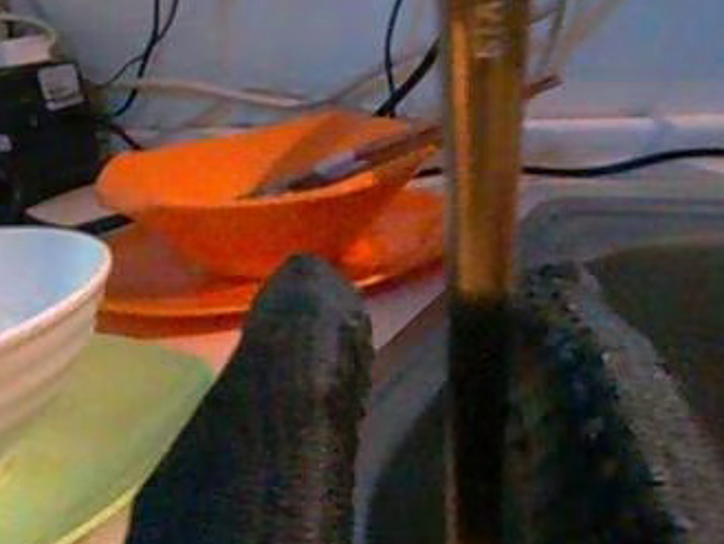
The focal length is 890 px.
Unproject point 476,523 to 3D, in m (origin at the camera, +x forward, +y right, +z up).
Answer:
(0.095, 0.012, -0.027)

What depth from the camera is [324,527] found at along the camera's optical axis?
0.211 feet

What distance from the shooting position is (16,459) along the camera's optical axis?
0.310 meters

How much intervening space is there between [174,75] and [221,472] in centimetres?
71.0

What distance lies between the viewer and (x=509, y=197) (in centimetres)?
8.0

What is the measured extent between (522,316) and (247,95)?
62.9 centimetres

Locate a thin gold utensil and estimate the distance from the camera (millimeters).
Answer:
(485, 42), 74 millimeters

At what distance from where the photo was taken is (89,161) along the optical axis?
0.756 m

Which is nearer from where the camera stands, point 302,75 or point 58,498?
point 58,498

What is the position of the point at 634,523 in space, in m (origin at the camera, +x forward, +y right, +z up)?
(0.063, 0.019, -0.018)

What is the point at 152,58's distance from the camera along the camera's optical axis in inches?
29.27

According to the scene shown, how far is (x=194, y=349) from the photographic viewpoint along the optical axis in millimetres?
403

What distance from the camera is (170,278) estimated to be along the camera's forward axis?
1.578 ft

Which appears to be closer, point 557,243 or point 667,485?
point 667,485

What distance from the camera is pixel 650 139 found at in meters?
0.553

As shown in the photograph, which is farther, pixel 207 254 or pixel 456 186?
pixel 207 254

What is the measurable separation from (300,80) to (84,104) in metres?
0.212

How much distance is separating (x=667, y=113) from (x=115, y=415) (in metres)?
0.391
